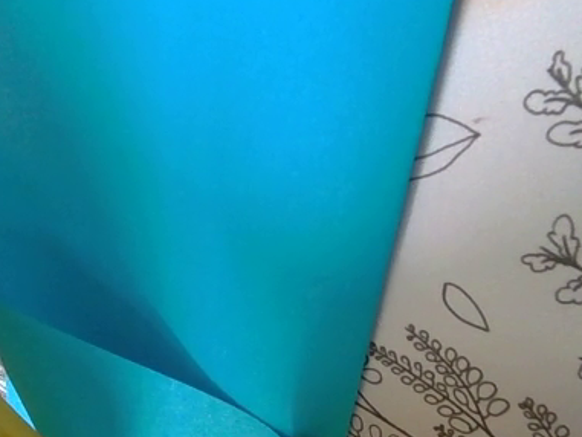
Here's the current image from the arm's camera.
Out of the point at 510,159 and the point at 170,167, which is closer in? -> The point at 510,159
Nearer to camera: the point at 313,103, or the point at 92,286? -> The point at 313,103
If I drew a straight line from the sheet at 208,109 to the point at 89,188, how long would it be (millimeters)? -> 35 millimeters
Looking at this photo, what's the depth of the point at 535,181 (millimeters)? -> 62 millimeters
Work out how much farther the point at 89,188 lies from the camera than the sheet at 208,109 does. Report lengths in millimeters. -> 22 millimeters
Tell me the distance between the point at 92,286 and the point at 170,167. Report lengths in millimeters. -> 36 millimeters
